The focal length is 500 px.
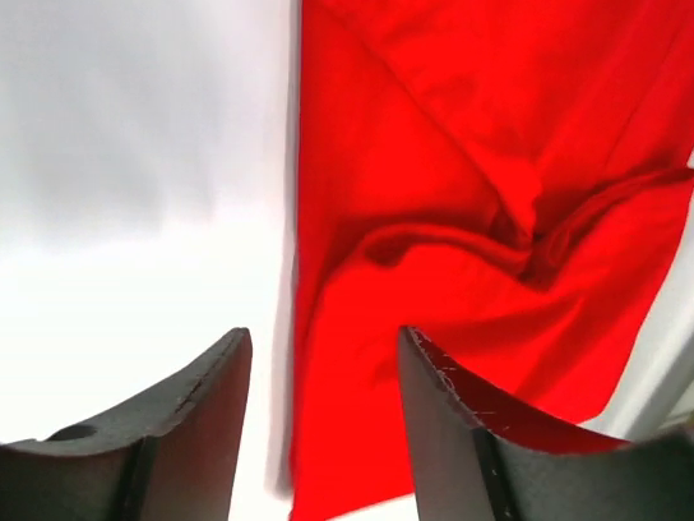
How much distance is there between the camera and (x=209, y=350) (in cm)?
12.2

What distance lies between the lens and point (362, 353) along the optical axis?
0.237 metres

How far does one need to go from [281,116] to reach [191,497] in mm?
124

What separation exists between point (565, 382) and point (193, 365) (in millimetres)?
278

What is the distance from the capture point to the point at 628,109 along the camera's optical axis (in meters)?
0.246

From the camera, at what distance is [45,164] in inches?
5.58

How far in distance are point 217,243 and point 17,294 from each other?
0.067m

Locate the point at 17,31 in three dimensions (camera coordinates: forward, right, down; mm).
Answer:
(125, -84, -58)

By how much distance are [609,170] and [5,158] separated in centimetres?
26.4

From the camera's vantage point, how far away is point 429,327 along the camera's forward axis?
247mm

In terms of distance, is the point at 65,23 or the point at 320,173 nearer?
the point at 65,23

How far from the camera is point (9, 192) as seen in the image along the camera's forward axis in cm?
14.1

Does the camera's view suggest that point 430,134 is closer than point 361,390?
Yes

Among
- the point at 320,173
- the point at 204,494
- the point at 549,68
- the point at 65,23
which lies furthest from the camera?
the point at 549,68

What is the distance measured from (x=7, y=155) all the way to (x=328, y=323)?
133 mm

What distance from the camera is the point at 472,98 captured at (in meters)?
0.195

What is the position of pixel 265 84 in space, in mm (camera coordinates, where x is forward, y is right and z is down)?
(162, -26, -57)

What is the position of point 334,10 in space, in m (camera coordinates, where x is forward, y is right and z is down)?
(0.159, -0.004, -0.078)

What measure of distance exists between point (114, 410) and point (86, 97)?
0.096m

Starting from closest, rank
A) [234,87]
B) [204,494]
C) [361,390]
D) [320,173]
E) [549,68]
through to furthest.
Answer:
[204,494]
[234,87]
[320,173]
[549,68]
[361,390]

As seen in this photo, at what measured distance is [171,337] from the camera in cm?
19.0

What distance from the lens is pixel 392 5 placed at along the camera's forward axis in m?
0.166
